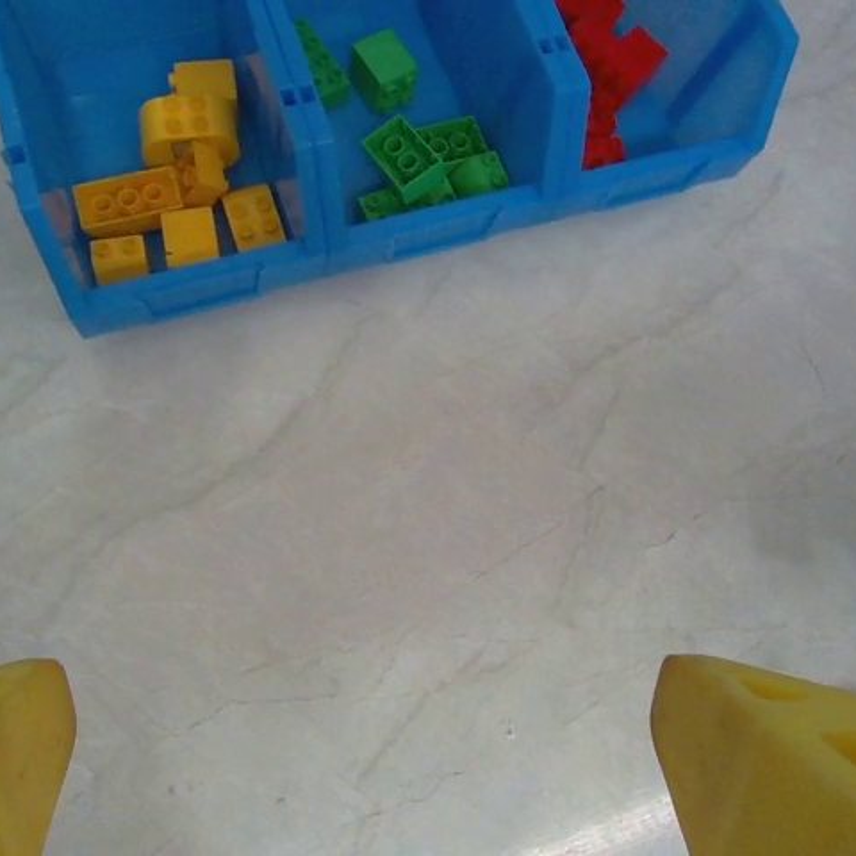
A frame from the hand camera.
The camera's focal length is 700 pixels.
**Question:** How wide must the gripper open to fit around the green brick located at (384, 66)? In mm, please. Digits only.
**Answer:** 41

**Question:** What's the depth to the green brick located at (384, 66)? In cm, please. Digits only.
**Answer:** 47.5

